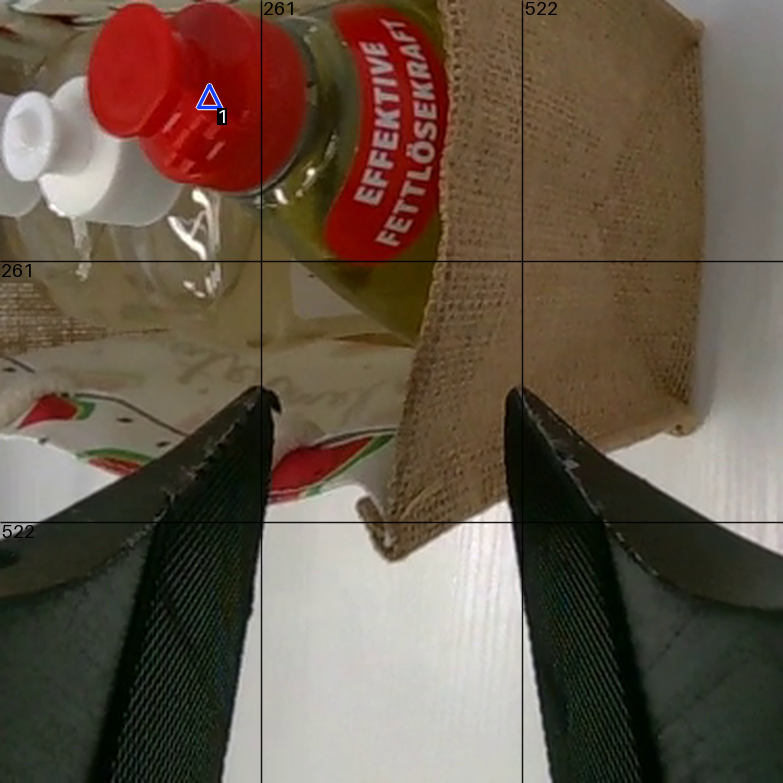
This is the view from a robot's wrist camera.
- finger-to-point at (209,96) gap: 0.062m
